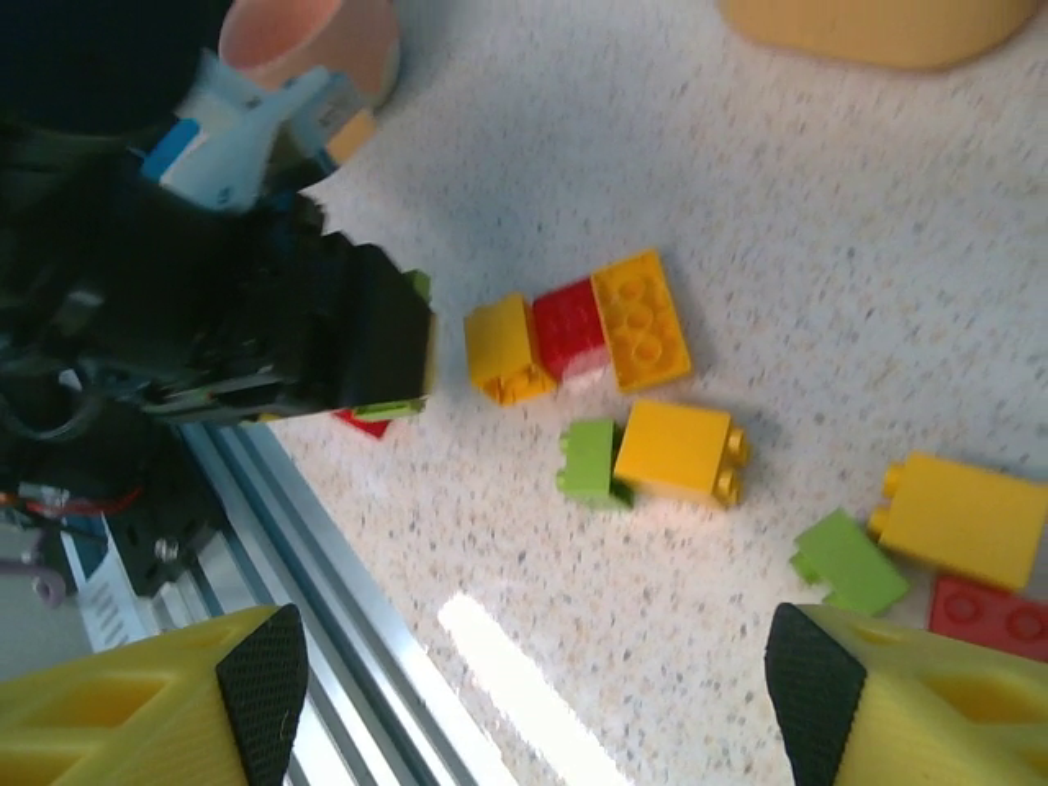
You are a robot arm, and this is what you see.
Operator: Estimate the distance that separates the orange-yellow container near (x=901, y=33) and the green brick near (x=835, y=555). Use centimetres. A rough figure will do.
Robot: 21
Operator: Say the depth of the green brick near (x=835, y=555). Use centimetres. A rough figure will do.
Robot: 20
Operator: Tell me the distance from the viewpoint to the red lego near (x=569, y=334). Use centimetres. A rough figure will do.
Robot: 29
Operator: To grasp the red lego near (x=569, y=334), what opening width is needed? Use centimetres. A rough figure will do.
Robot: 3
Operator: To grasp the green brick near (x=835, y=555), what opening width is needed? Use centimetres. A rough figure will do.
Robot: 2
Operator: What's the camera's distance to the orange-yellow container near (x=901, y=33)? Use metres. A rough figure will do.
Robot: 0.25
